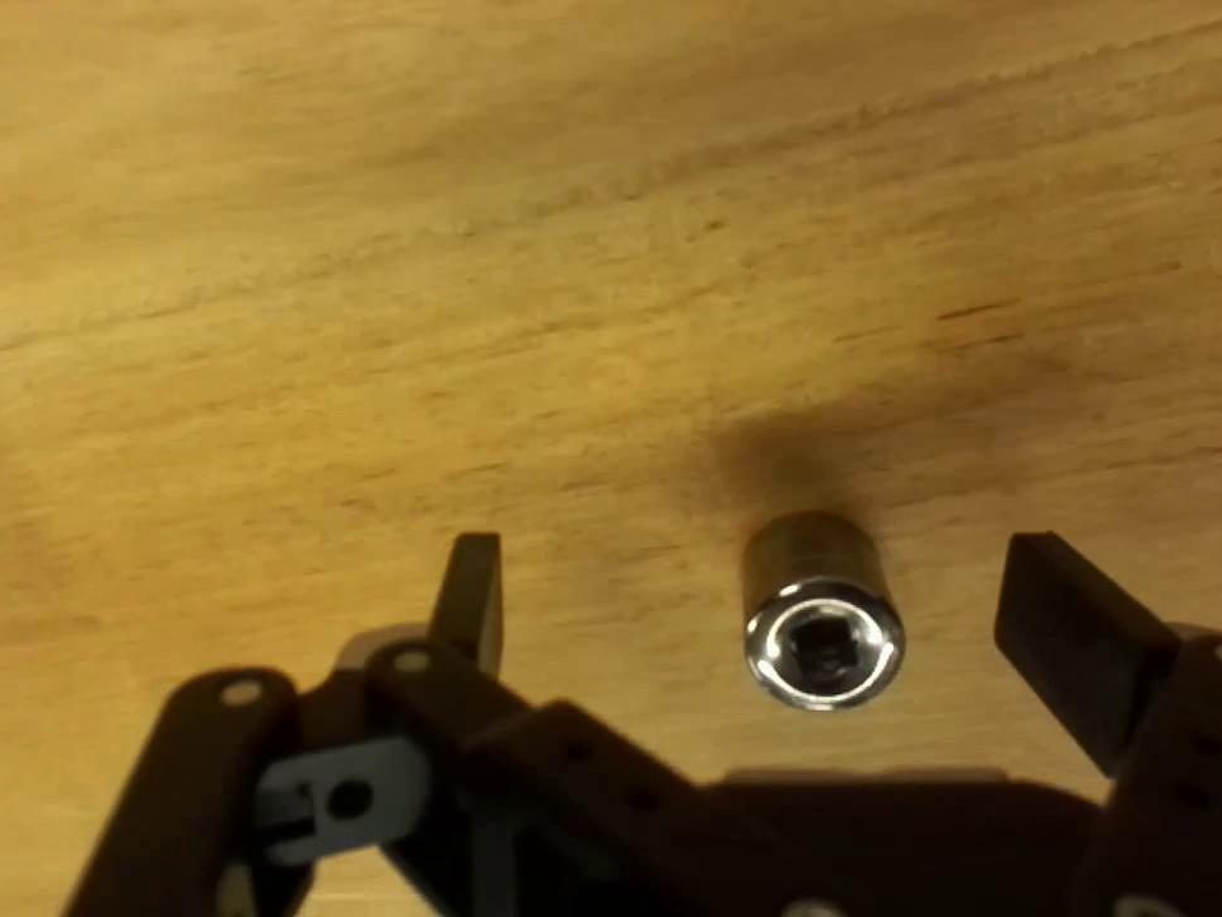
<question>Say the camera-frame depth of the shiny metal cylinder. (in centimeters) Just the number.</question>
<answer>15.9</answer>
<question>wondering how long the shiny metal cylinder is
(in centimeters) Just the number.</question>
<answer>3.7</answer>
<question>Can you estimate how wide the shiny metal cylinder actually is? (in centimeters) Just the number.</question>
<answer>2.5</answer>
